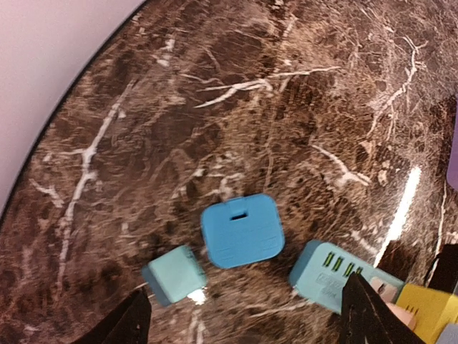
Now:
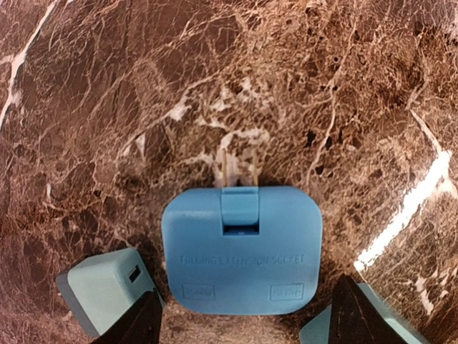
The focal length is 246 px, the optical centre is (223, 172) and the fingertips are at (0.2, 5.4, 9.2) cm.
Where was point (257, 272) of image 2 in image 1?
[251, 236]
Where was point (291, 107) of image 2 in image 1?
[251, 160]
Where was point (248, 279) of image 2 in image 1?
[248, 240]
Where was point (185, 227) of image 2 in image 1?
[214, 221]
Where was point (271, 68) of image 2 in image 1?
[238, 144]
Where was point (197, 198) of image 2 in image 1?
[216, 206]
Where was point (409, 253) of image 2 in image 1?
[337, 217]
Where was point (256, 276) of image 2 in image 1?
[251, 238]
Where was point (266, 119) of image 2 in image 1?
[240, 168]
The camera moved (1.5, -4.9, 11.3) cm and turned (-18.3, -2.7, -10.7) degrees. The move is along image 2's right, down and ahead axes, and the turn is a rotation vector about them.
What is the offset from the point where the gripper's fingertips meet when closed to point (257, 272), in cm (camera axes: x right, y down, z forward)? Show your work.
Same point in image 1: (251, 236)
Lens distortion: small
Corrected for the turn = (251, 236) rotated by (18.3, 2.7, 10.7) degrees = (257, 162)
Shift in y = 162 - 272 = -110 px
Pixels from centre = 162 - 172 = -10 px
Depth = (focal length * move down - pixels from centre * move ahead) / shift = (246 * (-4.9) - (-10) * 11.3) / (-110) = (-1205.4 - (-113)) / (-110) = -1092.4 / (-110) = 9.9 cm
Right of the camera ~ 1.5 cm
Down from the camera ~ 4.3 cm
From the fingertips = (right, down, depth) - fingertips = (1.5, 4.3, 9.9) - (0.2, 5.4, 9.2) = (1.3, -1.1, 0.7) cm
Between the fingers? maybe
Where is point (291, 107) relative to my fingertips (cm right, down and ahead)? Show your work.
Same point in image 1: (251, 160)
Lens distortion: small
Corrected for the turn = (251, 160) rotated by (18.3, 2.7, 10.7) degrees = (275, 84)
Shift in y = 84 - 107 = -23 px
Pixels from centre = 84 - 172 = -88 px
Depth = (focal length * move down - pixels from centre * move ahead) / shift = (246 * (-4.9) - (-88) * 11.3) / (-23) = (-1205.4 - (-994.4)) / (-23) = -211 / (-23) = 9.2 cm
Right of the camera ~ 2.6 cm
Down from the camera ~ -2.5 cm
From the fingertips = (right, down, depth) - fingertips = (2.6, -2.5, 9.2) - (0.2, 5.4, 9.2) = (2.4, -7.9, 0.0) cm
Between the fingers? no
